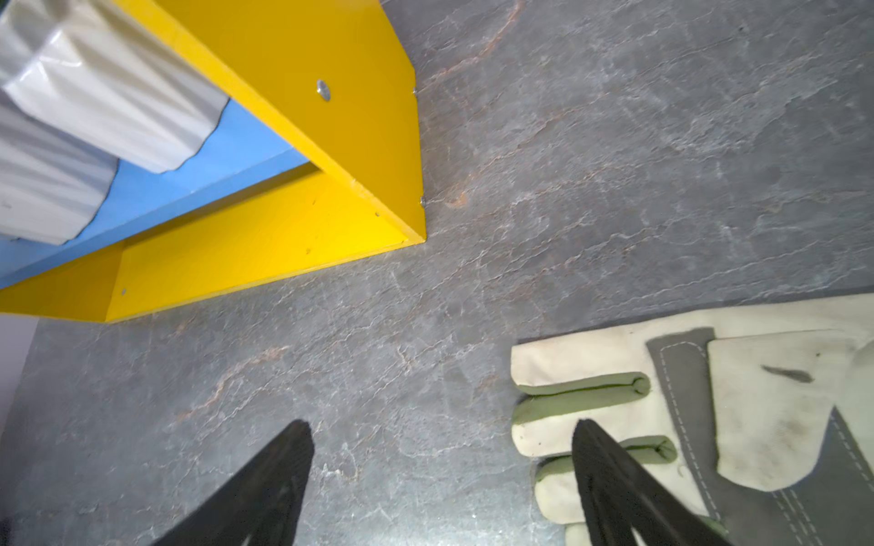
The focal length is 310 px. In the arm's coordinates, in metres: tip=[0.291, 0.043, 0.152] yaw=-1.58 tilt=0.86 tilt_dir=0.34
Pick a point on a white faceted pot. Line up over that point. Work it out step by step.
White faceted pot: at (89, 74)
Spot straight below the gripper: (512, 406)
Offset right in the picture ≈ -0.159 m
Offset up in the picture ≈ 0.144 m
Picture right, in the arm's axes = (cos(yaw), sin(yaw)) = (cos(-1.58), sin(-1.58)) = (-0.009, -1.000)
Picture up, in the arm's axes = (-sin(yaw), cos(yaw)) = (1.000, -0.009)
Move = offset right · picture right + offset up · picture up = -0.159 · (-0.009, -1.000) + 0.144 · (1.000, -0.009) = (0.145, 0.158) m
New position = tip + move = (0.291, 0.043) + (0.145, 0.158) = (0.436, 0.201) m
Length of the move = √(0.145² + 0.158²) = 0.214 m
Already lined up (within 0.02 m)? 0.214 ≥ 0.02, so no
